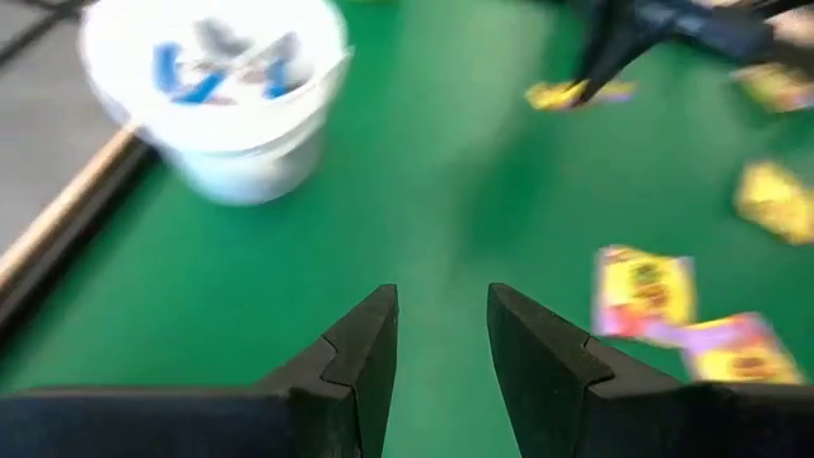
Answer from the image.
Input: Current distance from fingertips to the white bucket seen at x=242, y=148?
Output: The gap is 19.5 centimetres.
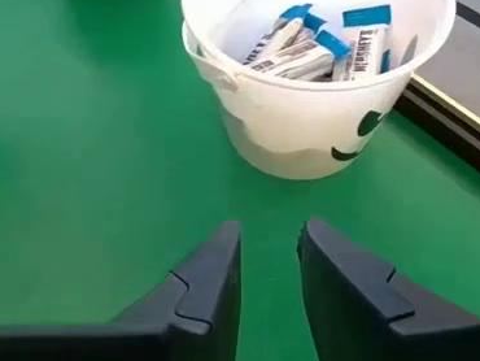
Input: Current distance from fingertips to the white bucket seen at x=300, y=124?
Output: The gap is 12.6 centimetres.
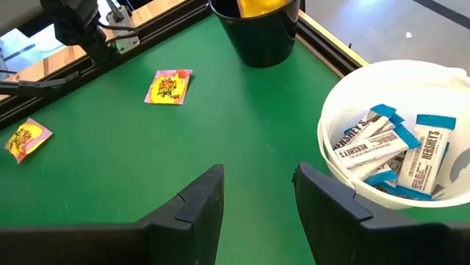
Input: Current distance from fingertips to the black bucket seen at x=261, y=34?
Output: The gap is 29.9 centimetres.
